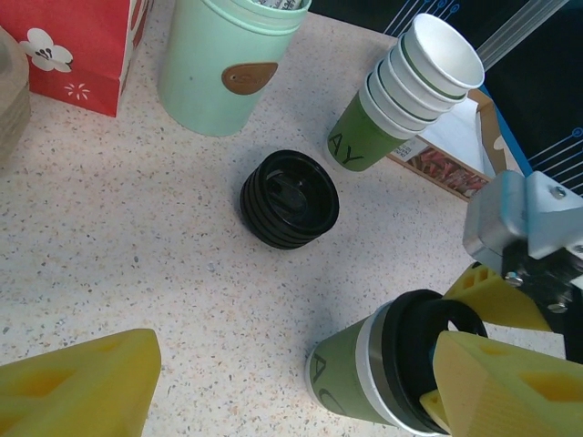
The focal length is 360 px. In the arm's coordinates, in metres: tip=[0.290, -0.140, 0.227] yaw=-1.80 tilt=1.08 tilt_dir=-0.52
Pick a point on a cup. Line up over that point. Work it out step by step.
Cup: pixel (365, 136)
Going straight down, the gripper lands at: (161, 395)
Offset right in the image: about 0.156 m
Offset up in the image: about 0.256 m
Image right, in the arm's axes = (cos(yaw), sin(yaw)) = (cos(-1.80), sin(-1.80)) = (-0.227, -0.974)
Image up, in the arm's axes = (-sin(yaw), cos(yaw)) = (0.974, -0.227)
Move = offset right * image right + offset up * image up = 0.156 * (-0.227, -0.974) + 0.256 * (0.974, -0.227) = (0.214, -0.210) m
Goal = tip + move = (0.290, -0.140) + (0.214, -0.210) = (0.504, -0.350) m
Length of the move = sqrt(0.214^2 + (-0.210)^2) = 0.300 m
Lined up already (within 0.02 m)? 0.300 >= 0.02, so no
